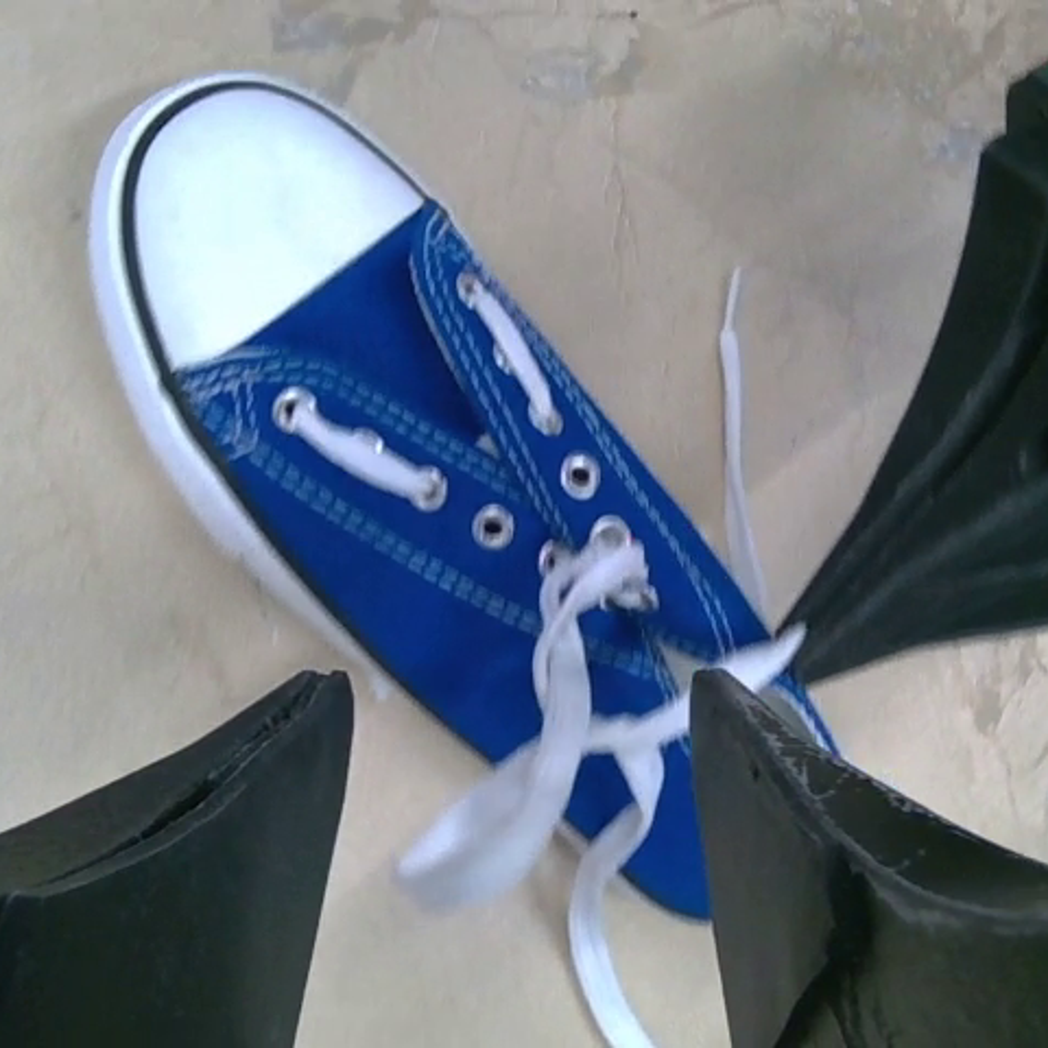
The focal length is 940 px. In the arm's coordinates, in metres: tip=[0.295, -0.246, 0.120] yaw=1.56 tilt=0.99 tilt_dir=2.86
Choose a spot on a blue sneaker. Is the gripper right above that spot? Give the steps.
Blue sneaker: pixel (400, 463)
Going straight down, the gripper lands at: (402, 671)
Offset right in the picture: about -0.005 m
Offset up in the picture: about 0.047 m
Picture right, in the arm's axes = (cos(yaw), sin(yaw)) = (cos(1.56), sin(1.56)) = (0.011, 1.000)
Picture up, in the arm's axes = (-sin(yaw), cos(yaw)) = (-1.000, 0.011)
Move = offset right * picture right + offset up * picture up = -0.005 * (0.011, 1.000) + 0.047 * (-1.000, 0.011) = (-0.047, -0.004) m
New position = tip + move = (0.295, -0.246) + (-0.047, -0.004) = (0.248, -0.250) m
Length of the move = sqrt((-0.047)^2 + (-0.004)^2) = 0.047 m
Lined up (within 0.02 m)? 0.047 >= 0.02, so no
